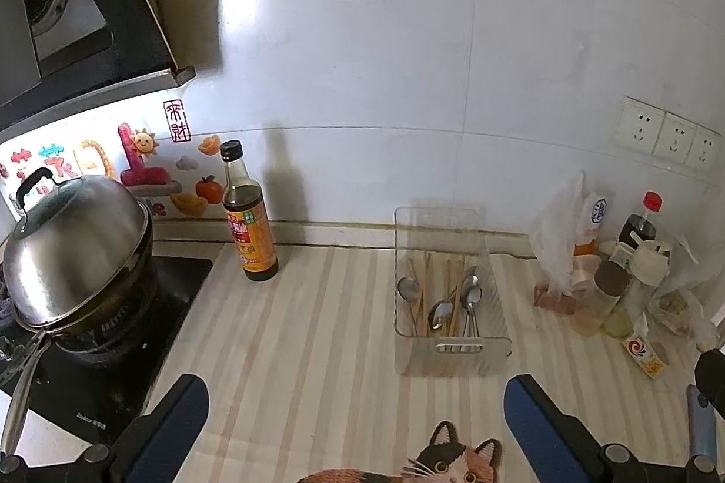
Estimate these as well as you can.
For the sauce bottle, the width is 6.2cm.
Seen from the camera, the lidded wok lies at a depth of 39.6cm.
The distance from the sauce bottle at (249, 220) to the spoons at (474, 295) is 37.4cm.
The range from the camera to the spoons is 56.4cm.
